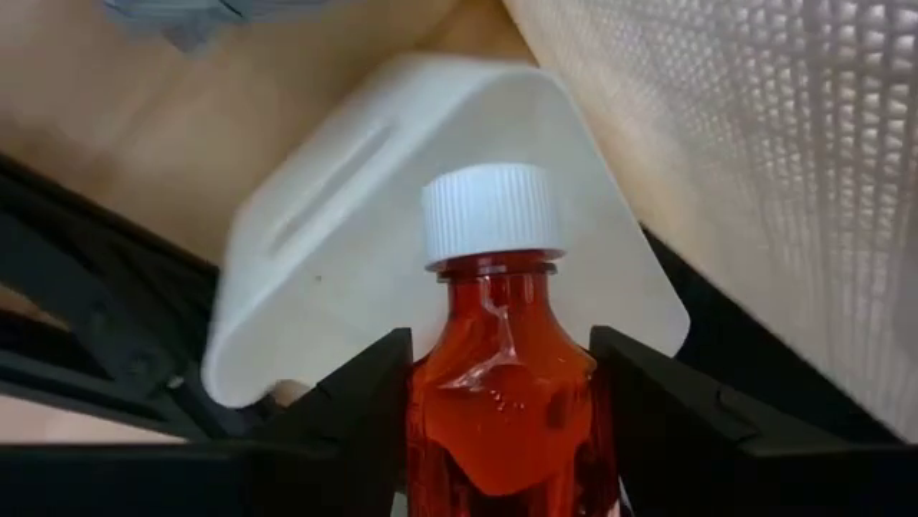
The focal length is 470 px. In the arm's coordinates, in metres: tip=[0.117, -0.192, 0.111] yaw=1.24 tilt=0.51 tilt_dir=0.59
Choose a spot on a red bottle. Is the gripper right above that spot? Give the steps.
Red bottle: pixel (501, 388)
Going straight down, the gripper lands at: (506, 344)
Offset right in the picture ~ -0.013 m
Offset up in the picture ~ 0.016 m (measured in the arm's xy plane; from this camera angle, the point appears below the landing spot)
Picture right, in the arm's axes = (cos(yaw), sin(yaw)) = (cos(1.24), sin(1.24)) = (0.325, 0.946)
Picture up, in the arm's axes = (-sin(yaw), cos(yaw)) = (-0.946, 0.325)
Move = offset right * picture right + offset up * picture up = -0.013 * (0.325, 0.946) + 0.016 * (-0.946, 0.325) = (-0.019, -0.007) m
New position = tip + move = (0.117, -0.192) + (-0.019, -0.007) = (0.098, -0.199) m
Length of the move = sqrt((-0.019)**2 + (-0.007)**2) = 0.02025 m
Lined up (within 0.02 m)? 0.02025 >= 0.02, so no
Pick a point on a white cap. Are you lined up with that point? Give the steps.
White cap: pixel (489, 213)
Going straight down, the gripper lands at: (506, 344)
Offset right in the picture ~ -0.005 m
Offset up in the picture ~ 0.036 m
Picture right, in the arm's axes = (cos(yaw), sin(yaw)) = (cos(1.24), sin(1.24)) = (0.325, 0.946)
Picture up, in the arm's axes = (-sin(yaw), cos(yaw)) = (-0.946, 0.325)
Move = offset right * picture right + offset up * picture up = -0.005 * (0.325, 0.946) + 0.036 * (-0.946, 0.325) = (-0.036, 0.007) m
New position = tip + move = (0.117, -0.192) + (-0.036, 0.007) = (0.081, -0.185) m
Length of the move = sqrt((-0.036)**2 + 0.007**2) = 0.037 m
Lined up (within 0.02 m)? 0.037 >= 0.02, so no
